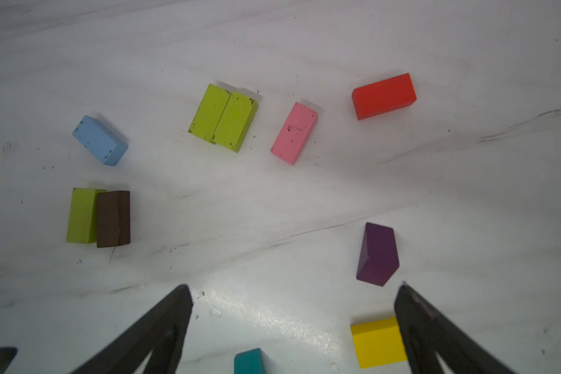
How much should the hand move in the plane normal to the approach direction to point right at the nearby pink block near (294, 133)? Tell me briefly. 0.005 meters to the right and 0.024 meters up.
Distance the end effector must still advance to come level with the nearby pink block near (294, 133)? Tell me briefly. Estimated 0.164 meters.
